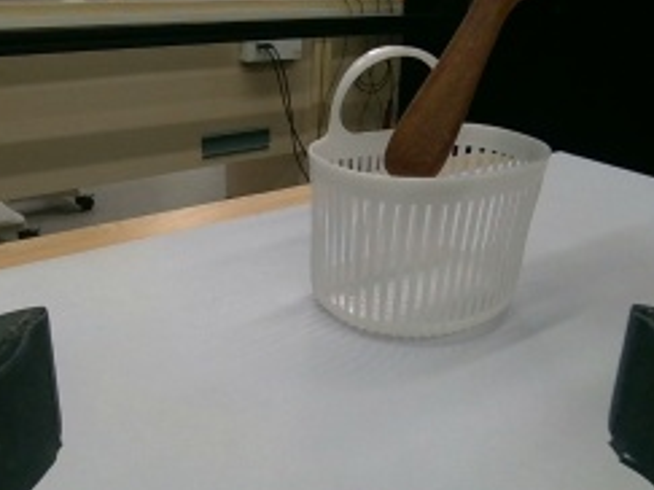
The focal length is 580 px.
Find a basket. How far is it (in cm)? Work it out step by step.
Location: (418, 235)
Edges: (310, 169), (529, 225)
Apparent size = sqrt((529 - 310)^2 + (225 - 169)^2) = 226 px
Actual size: about 12.2 cm
Distance = focal length * actual size / apparent size = 580 * 12.2 / 226 = 31.3 cm
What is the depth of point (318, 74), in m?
1.61
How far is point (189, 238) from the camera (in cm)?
44.6
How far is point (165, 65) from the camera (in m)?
1.41
